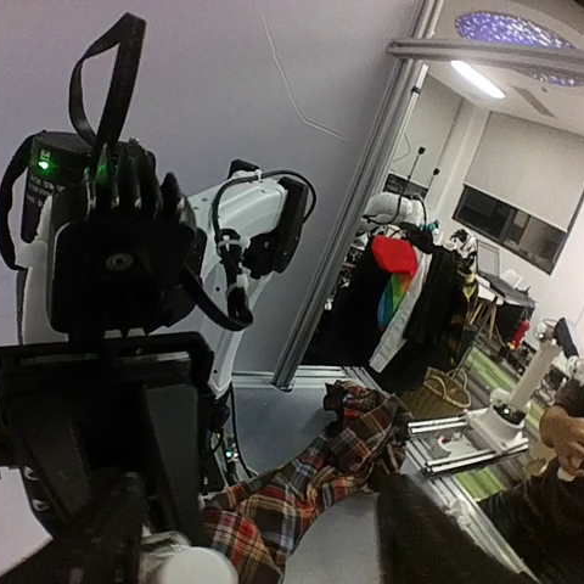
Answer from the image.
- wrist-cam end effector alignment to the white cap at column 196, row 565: left by 2.0 centimeters, down by 2.6 centimeters
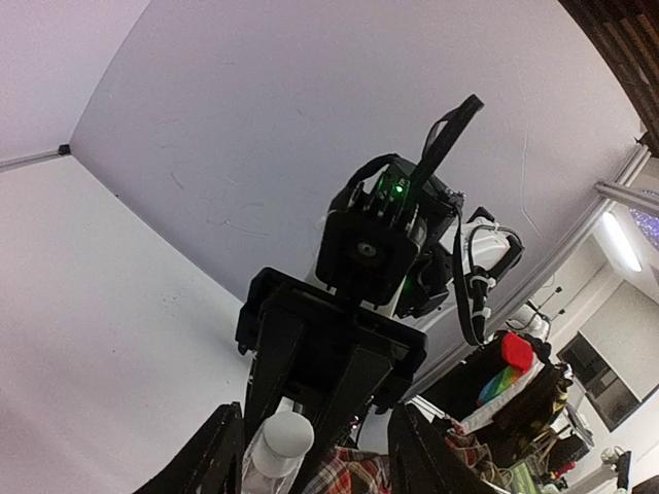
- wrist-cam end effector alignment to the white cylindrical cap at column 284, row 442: left by 1.1 centimeters, down by 0.5 centimeters
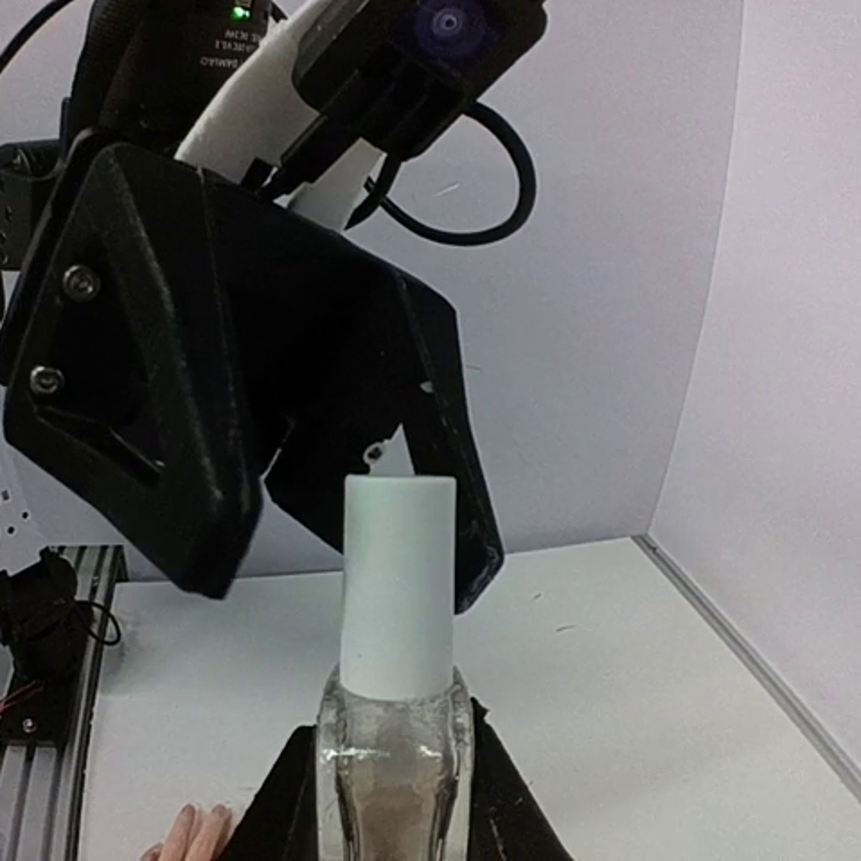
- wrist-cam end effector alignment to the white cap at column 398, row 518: left by 0.2 centimeters, up by 4.3 centimeters
